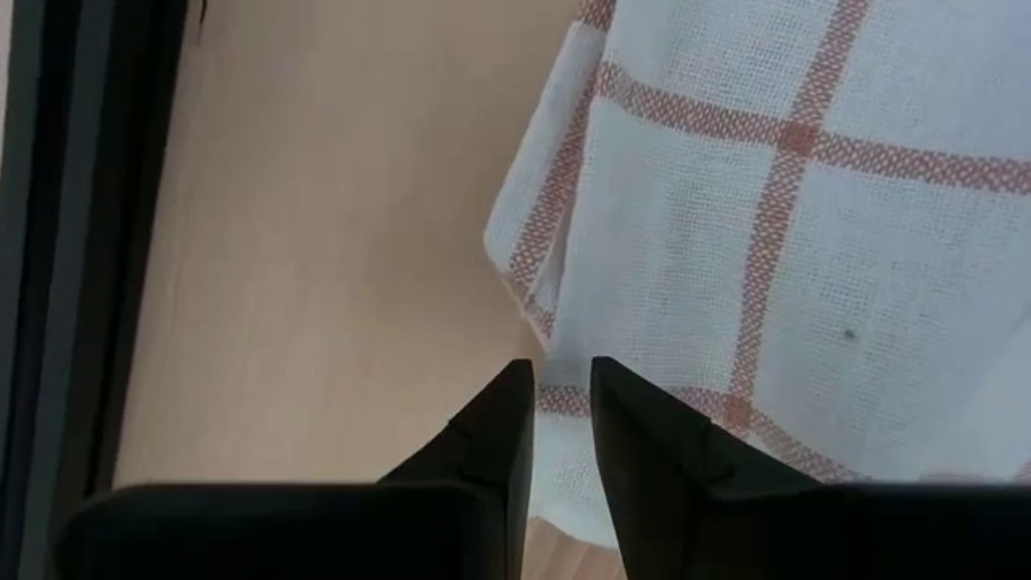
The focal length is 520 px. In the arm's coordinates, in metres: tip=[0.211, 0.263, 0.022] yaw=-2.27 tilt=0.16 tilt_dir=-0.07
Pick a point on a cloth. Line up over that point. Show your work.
Cloth: at (761, 224)
Where the gripper would land: (568, 363)
Gap right in the image ≈ 0.042 m
Gap up in the image ≈ 0.033 m
Image right, in the arm's axes = (cos(yaw), sin(yaw)) = (cos(-2.27), sin(-2.27)) = (-0.644, -0.765)
Image up, in the arm's axes = (-sin(yaw), cos(yaw)) = (0.765, -0.644)
Move = gap right * image right + gap up * image up = 0.042 * (-0.644, -0.765) + 0.033 * (0.765, -0.644) = (-0.002, -0.053) m
New position = tip + move = (0.211, 0.263) + (-0.002, -0.053) = (0.209, 0.210) m
Distance to move = sqrt((-0.002)^2 + (-0.053)^2) = 0.053 m
Already lined up (within 0.02 m)? 0.053 >= 0.02, so no
